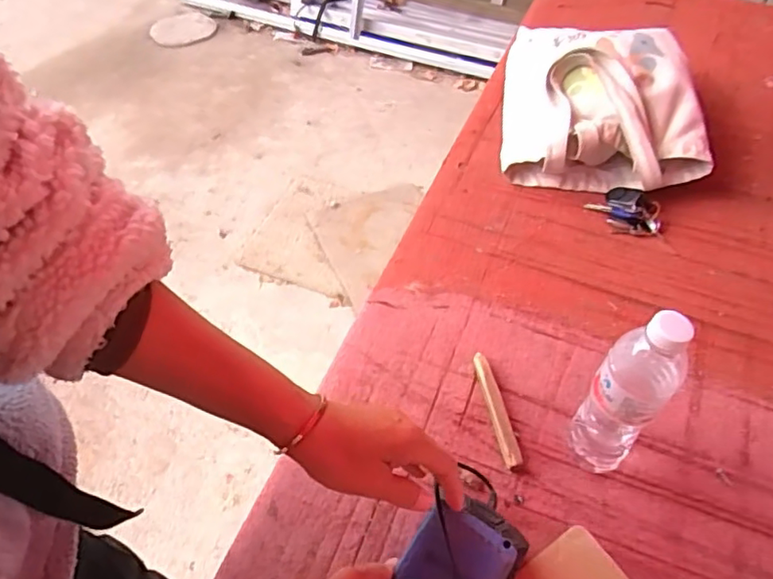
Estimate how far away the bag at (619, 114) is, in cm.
90.7
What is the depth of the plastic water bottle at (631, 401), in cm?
53.8
